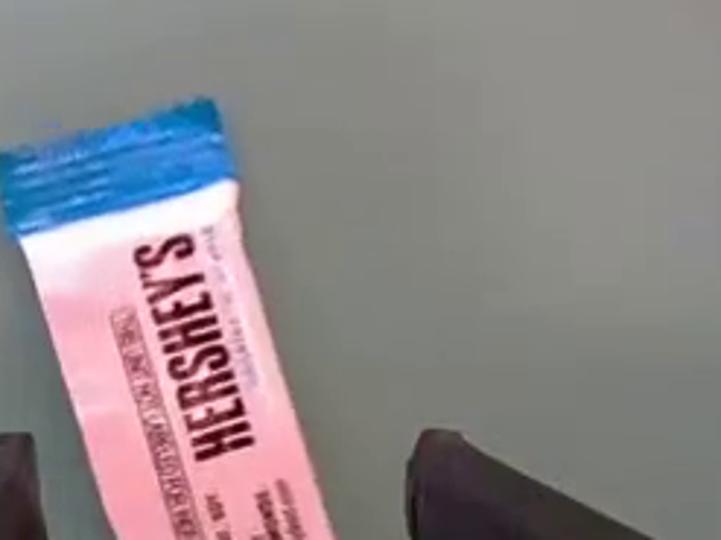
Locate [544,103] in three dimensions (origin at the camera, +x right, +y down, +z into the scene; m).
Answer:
(0.032, -0.030, 0.187)

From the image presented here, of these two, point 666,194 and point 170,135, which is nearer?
point 170,135

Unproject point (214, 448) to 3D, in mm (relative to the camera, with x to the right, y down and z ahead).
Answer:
(-22, 27, 143)

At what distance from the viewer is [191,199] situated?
5.71 inches

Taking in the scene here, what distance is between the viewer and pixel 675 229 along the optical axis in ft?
0.63

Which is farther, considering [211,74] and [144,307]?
[211,74]

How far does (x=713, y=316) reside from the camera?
192 millimetres

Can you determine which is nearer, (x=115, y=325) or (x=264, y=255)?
(x=115, y=325)

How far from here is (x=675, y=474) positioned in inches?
7.38

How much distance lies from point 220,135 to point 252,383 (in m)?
0.04

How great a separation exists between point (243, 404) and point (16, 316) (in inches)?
1.75

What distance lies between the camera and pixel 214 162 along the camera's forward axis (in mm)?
147

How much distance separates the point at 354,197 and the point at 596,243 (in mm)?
46

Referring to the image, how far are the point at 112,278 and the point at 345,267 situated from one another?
0.05 m

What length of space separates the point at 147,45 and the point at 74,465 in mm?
75

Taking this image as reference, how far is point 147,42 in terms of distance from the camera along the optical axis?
0.17 meters

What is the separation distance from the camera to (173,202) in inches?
5.68

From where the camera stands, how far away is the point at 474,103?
183 mm

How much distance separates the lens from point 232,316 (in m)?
0.14

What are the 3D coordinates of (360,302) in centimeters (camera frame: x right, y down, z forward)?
(-0.1, 0.6, 17.4)

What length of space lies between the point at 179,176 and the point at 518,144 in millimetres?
68
